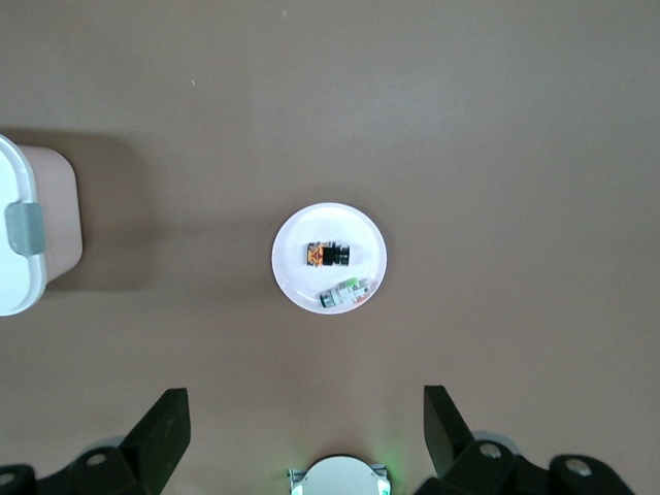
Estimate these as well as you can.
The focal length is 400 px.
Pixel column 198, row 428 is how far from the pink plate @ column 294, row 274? 0.349 metres
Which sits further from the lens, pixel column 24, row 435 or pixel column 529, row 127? pixel column 24, row 435
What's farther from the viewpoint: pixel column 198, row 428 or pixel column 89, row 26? pixel column 198, row 428
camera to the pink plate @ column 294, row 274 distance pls 0.661 metres
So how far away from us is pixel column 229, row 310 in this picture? 0.678 metres
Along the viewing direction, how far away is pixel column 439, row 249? 0.657 metres
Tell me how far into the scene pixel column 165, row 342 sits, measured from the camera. 0.690 metres
